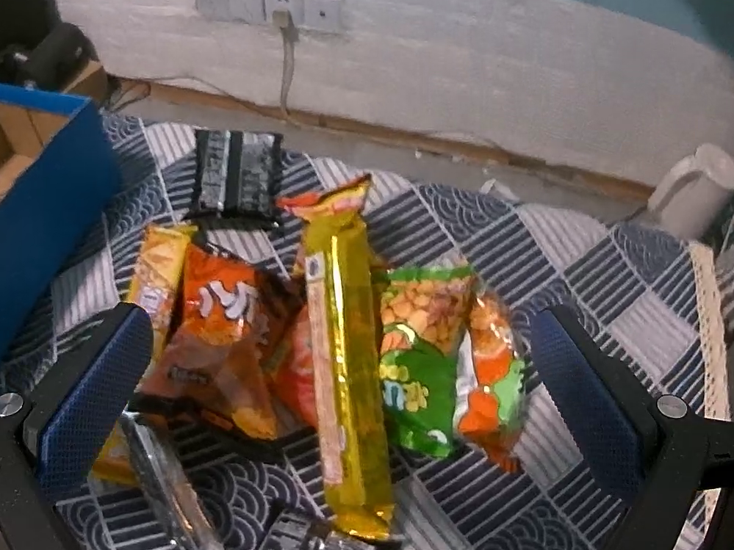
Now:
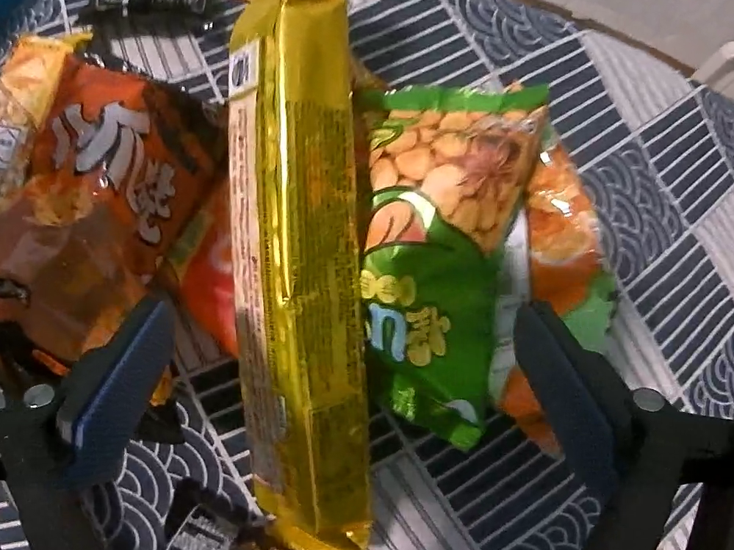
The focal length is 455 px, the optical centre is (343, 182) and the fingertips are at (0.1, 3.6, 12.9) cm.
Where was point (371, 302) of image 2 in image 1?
[385, 380]
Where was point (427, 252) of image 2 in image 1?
[412, 354]
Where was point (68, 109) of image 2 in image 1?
[212, 283]
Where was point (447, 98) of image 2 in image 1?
[421, 273]
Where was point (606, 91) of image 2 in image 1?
[537, 246]
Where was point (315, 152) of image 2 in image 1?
[354, 308]
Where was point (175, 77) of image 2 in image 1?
[255, 258]
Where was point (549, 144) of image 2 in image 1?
[480, 293]
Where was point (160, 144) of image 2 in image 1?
[261, 303]
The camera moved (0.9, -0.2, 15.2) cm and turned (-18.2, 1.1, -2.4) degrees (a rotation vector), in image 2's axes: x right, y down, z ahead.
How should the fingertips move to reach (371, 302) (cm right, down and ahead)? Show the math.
Match in image 1: (385, 380)
Lens distortion: too large to triangulate
Depth by eye ≈ 14.5 cm
Right of the camera = (x − centre x) × depth / focal length = (371 − 343) × 14.5 / 455 = 0.9 cm
Down from the camera = (y − centre y) × depth / focal length = (302 − 182) × 14.5 / 455 = 3.8 cm
From the fingertips = (right, down, depth) − fingertips = (0.9, 3.8, 14.5) − (0.1, 3.6, 12.9) = (0.8, 0.2, 1.6) cm
Between the fingers? maybe
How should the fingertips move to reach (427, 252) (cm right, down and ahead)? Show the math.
Match in image 1: (412, 354)
Lens distortion: too large to triangulate
Depth by eye ≈ 14.3 cm
Right of the camera = (x − centre x) × depth / focal length = (427 − 343) × 14.3 / 455 = 2.6 cm
Down from the camera = (y − centre y) × depth / focal length = (252 − 182) × 14.3 / 455 = 2.2 cm
From the fingertips = (right, down, depth) − fingertips = (2.6, 2.2, 14.3) − (0.1, 3.6, 12.9) = (2.5, -1.4, 1.4) cm
Between the fingers? no
